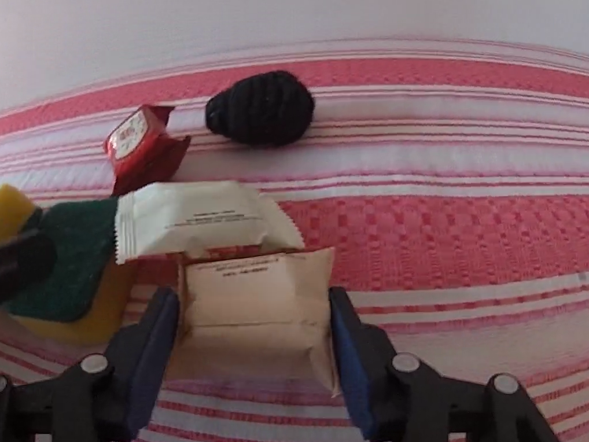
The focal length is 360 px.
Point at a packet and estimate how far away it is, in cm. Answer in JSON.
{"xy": [192, 218], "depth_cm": 13.3}
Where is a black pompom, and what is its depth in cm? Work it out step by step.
Location: (265, 109)
Edges: (206, 108), (313, 108)
Span in the image = 313 - 206 = 107 px
Actual span ≈ 6.3 cm
Depth = focal length × actual span / span in the image = 360 × 6.3 / 107 = 21.2 cm
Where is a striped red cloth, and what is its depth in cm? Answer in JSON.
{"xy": [513, 210], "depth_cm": 14.1}
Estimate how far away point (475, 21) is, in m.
0.274
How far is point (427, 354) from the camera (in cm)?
10.9
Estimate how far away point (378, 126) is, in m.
0.203
